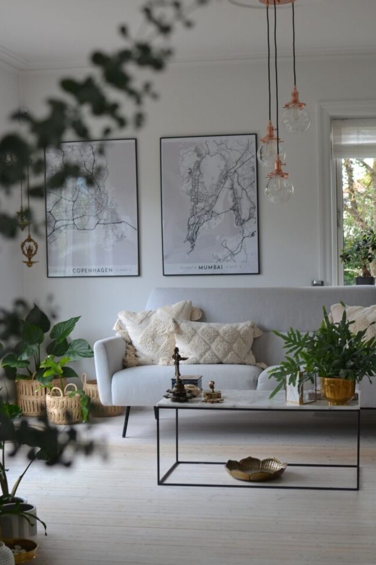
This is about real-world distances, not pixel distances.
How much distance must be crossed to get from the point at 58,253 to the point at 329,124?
249 cm

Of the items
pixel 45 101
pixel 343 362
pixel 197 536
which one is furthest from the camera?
pixel 343 362

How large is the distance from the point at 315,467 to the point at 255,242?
2.27m

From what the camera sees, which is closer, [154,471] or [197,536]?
[197,536]

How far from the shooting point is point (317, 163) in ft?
19.1

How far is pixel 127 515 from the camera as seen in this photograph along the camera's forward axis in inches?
130

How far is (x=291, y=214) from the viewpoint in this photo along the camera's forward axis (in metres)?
5.84

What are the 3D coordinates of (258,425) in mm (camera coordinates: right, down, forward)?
(501, 1021, 5115)

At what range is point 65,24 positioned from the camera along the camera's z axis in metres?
5.01

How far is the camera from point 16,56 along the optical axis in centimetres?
575

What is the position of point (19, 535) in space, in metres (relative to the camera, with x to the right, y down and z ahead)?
(-0.67, 1.01, 2.85)

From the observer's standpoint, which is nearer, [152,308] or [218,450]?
[218,450]

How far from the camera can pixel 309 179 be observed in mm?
5822

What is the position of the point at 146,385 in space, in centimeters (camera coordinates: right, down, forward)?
(-27, 69, 479)

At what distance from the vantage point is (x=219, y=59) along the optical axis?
585 cm

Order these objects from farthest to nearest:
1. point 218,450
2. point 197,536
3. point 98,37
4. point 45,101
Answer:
point 98,37 > point 218,450 > point 197,536 > point 45,101

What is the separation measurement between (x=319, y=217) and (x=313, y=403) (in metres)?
2.43

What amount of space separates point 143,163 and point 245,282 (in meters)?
1.31

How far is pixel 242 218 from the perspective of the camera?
5.84 metres

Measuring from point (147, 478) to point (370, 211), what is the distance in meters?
3.16

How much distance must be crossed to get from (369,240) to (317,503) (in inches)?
108

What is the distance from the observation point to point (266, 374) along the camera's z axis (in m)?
4.72

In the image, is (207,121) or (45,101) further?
(207,121)
